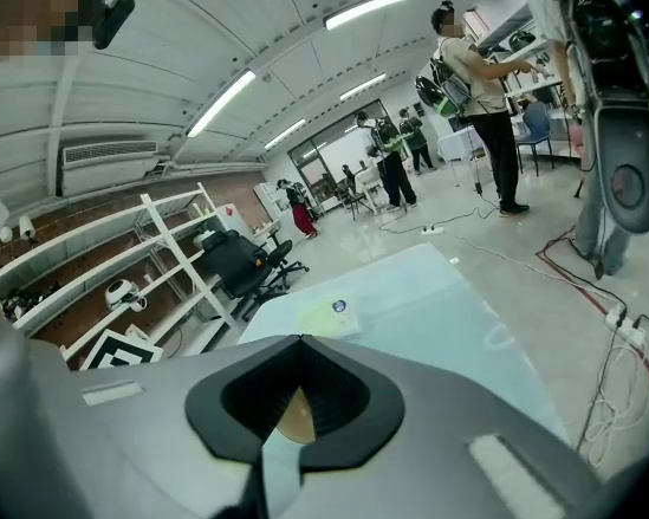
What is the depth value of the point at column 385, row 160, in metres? 2.33
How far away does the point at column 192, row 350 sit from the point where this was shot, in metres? 1.55
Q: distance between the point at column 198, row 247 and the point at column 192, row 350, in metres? 1.46
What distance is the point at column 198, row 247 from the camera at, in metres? 2.25
